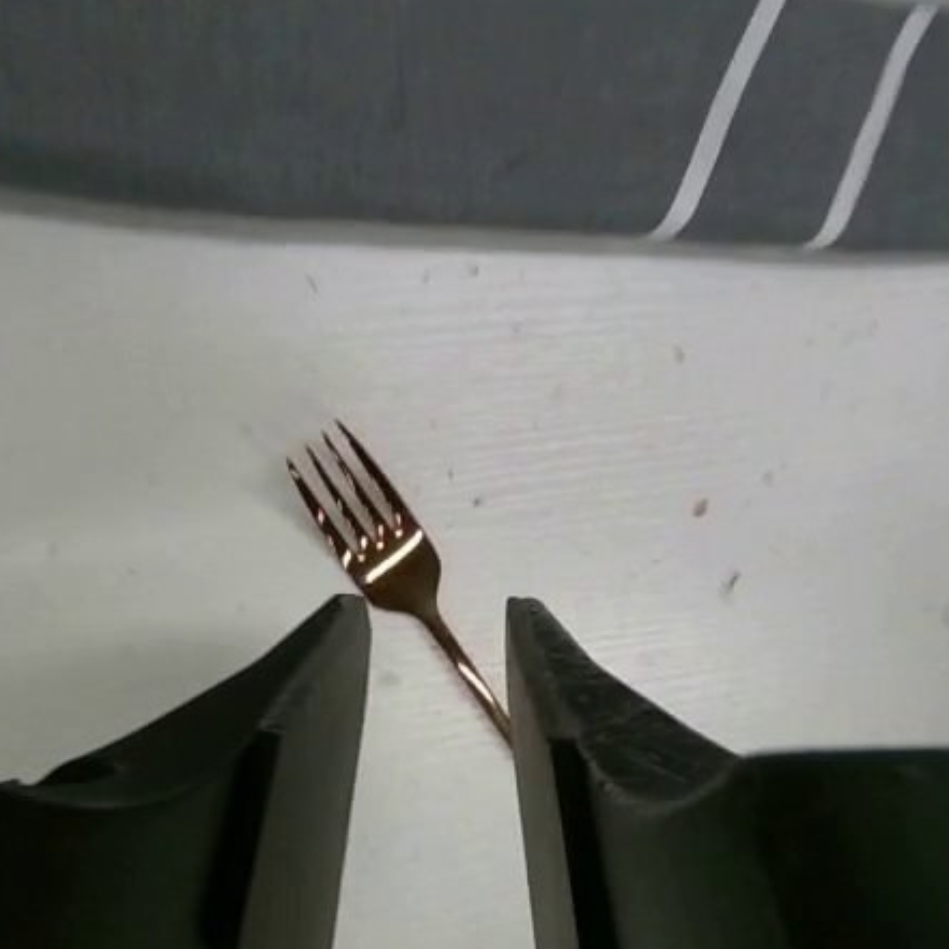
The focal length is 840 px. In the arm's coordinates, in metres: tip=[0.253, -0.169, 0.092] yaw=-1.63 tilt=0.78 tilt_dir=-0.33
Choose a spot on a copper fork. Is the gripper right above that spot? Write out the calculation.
Copper fork: at (384, 549)
Spot straight below the gripper: (366, 538)
Error right in the picture ≈ 0.004 m
Error up in the picture ≈ -0.003 m
Picture right, in the arm's axes = (cos(yaw), sin(yaw)) = (cos(-1.63), sin(-1.63)) = (-0.059, -0.998)
Picture up, in the arm's axes = (-sin(yaw), cos(yaw)) = (0.998, -0.059)
Move = error right × picture right + error up × picture up = 0.004 × (-0.059, -0.998) + (-0.003) × (0.998, -0.059) = (-0.003, -0.004) m
Goal = tip + move = (0.253, -0.169) + (-0.003, -0.004) = (0.250, -0.173) m
Distance to move = √((-0.003)² + (-0.004)²) = 0.005 m
Lined up (within 0.02 m)? 0.005 < 0.02, so yes
